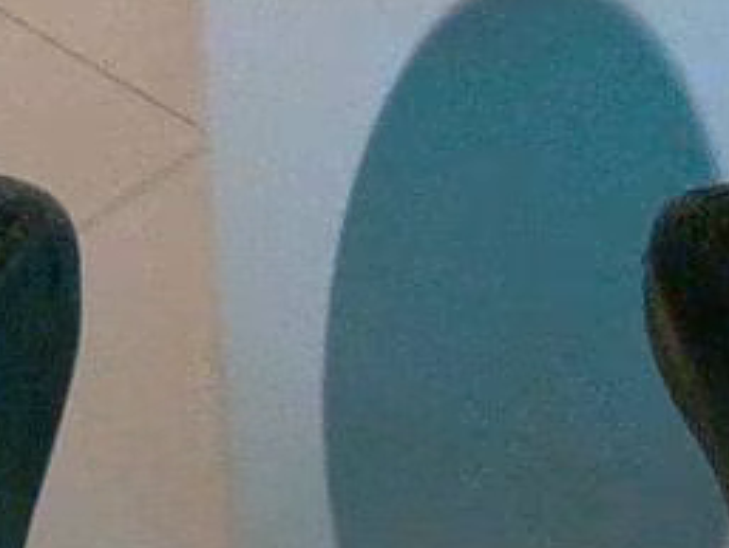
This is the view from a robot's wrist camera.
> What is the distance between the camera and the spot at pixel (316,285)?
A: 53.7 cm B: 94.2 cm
A
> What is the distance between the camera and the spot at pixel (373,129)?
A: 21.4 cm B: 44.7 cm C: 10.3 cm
B
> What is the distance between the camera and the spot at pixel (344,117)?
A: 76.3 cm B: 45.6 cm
B
